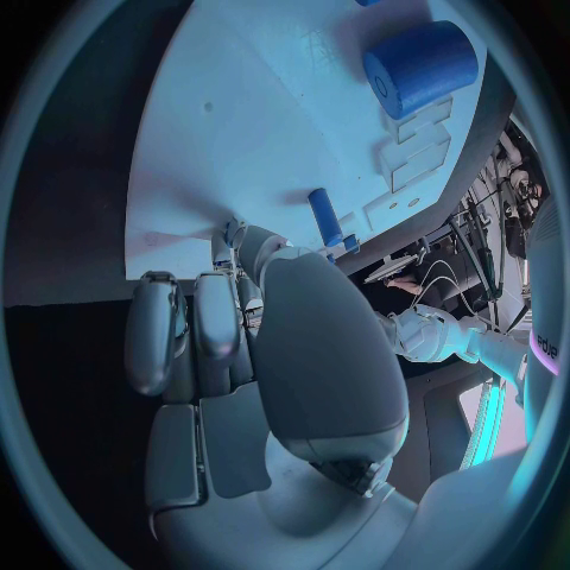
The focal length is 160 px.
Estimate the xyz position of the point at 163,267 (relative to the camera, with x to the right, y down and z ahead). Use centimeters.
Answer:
(-13.0, -1.5, 14.9)

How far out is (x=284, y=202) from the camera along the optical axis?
0.138m

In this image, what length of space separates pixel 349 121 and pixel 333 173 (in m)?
0.044

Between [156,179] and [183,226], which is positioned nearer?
[156,179]

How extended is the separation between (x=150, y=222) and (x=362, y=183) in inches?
7.76

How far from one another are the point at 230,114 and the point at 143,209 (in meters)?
0.077

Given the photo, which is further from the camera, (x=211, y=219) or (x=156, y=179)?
(x=211, y=219)

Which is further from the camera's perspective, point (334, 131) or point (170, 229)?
point (170, 229)

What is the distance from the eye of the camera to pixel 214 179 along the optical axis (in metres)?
0.091

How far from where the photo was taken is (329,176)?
12.3 centimetres

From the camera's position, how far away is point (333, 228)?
11.3cm

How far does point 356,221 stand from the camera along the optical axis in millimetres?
210

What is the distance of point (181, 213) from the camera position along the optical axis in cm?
10.2

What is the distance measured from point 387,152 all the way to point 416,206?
18.5 centimetres

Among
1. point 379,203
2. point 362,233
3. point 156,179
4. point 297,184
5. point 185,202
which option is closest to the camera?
point 156,179

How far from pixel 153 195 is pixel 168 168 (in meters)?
0.021

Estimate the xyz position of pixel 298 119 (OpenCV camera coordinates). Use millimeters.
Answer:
(11, -76, 73)

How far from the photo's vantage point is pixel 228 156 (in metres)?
0.081

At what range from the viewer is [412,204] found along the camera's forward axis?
0.640 ft

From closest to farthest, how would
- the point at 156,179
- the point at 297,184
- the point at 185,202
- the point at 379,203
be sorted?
the point at 156,179, the point at 185,202, the point at 297,184, the point at 379,203

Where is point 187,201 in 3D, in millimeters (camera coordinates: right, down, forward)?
(-66, -47, 96)

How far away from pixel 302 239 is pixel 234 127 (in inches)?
6.38

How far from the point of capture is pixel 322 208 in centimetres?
11.8
